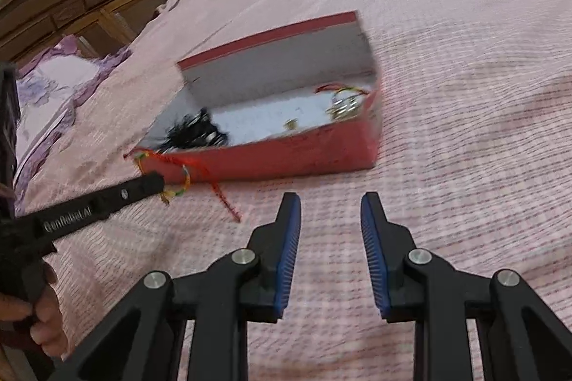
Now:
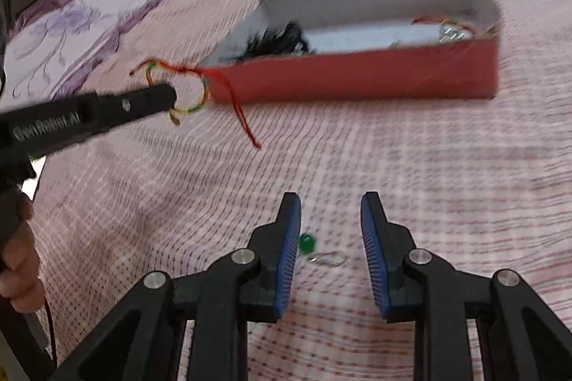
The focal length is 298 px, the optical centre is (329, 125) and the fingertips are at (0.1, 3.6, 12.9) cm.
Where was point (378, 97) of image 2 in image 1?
[273, 178]
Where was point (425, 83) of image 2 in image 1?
[305, 164]
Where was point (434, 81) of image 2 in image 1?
[310, 162]
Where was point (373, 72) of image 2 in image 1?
[258, 160]
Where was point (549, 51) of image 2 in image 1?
[440, 106]
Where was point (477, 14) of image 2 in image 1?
[374, 76]
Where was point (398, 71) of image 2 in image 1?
[280, 156]
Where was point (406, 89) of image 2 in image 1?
[291, 170]
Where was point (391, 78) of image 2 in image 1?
[274, 163]
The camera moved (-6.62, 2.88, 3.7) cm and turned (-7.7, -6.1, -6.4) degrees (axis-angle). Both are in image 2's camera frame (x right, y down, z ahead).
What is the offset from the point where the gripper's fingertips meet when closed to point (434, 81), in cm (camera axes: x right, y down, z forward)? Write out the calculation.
Same point in image 1: (310, 162)
Lens distortion: small
Without the rotation = (310, 162) rotated by (7.7, 6.1, 6.4) degrees = (340, 121)
Disparity in x = 340 − 434 = -94 px
Pixels from centre = 340 − 329 = 11 px
Depth = (focal length × move right − pixels from centre × move ahead) / disparity = (298 × (-6.62) − 11 × 3.7) / (-94) = (-1972.76 − 40.7) / (-94) = -2013.46 / (-94) = 21.4 cm
Right of the camera ≈ 7.9 cm
Down from the camera ≈ -3.3 cm
Offset = (right, down, depth) − fingertips = (7.9, -3.3, 21.4) − (0.1, 3.6, 12.9) = (7.8, -6.9, 8.5) cm
If I closed now, would that point be between the fingertips? no
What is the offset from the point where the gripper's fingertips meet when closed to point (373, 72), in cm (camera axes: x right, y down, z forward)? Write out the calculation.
Same point in image 1: (258, 160)
Lens distortion: small
Without the rotation = (258, 160) rotated by (7.7, 6.1, 6.4) degrees = (290, 113)
Disparity in x = 290 − 373 = -83 px
Pixels from centre = 290 − 329 = -39 px
Depth = (focal length × move right − pixels from centre × move ahead) / disparity = (298 × (-6.62) − (-39) × 3.7) / (-83) = (-1972.76 − (-144.3)) / (-83) = -1828.46 / (-83) = 22.0 cm
Right of the camera = (x − centre x) × depth / focal length = (373 − 329) × 22.0 / 298 = 3.2 cm
Down from the camera = (y − centre y) × depth / focal length = (72 − 125) × 22.0 / 298 = -3.9 cm
Offset = (right, down, depth) − fingertips = (3.2, -3.9, 22.0) − (0.1, 3.6, 12.9) = (3.1, -7.5, 9.1) cm
If I closed now, would that point be between the fingertips? no
